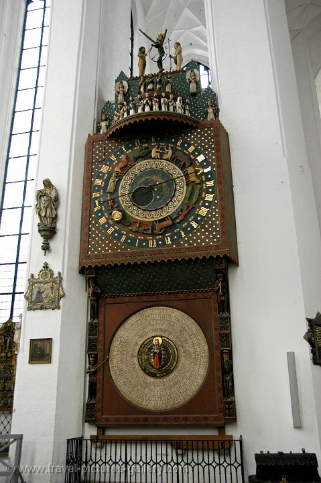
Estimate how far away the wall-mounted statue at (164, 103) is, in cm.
889.1
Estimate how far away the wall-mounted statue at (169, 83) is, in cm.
968.0
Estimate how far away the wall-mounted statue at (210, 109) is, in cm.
914.1
